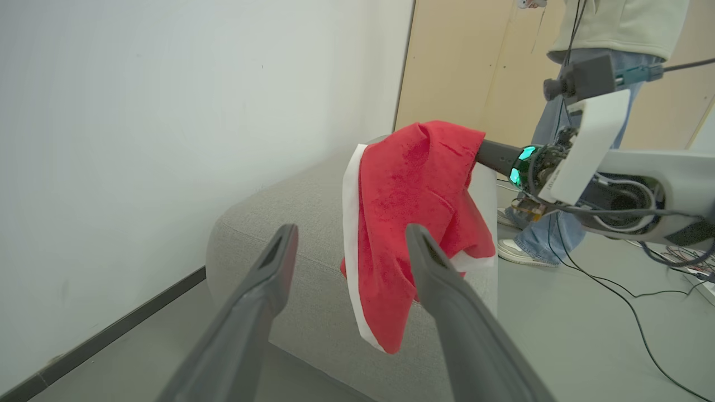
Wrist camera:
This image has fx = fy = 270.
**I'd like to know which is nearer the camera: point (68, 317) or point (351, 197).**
point (351, 197)

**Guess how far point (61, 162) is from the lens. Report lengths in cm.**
approximately 47.5 cm

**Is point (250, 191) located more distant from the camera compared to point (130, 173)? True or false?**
true

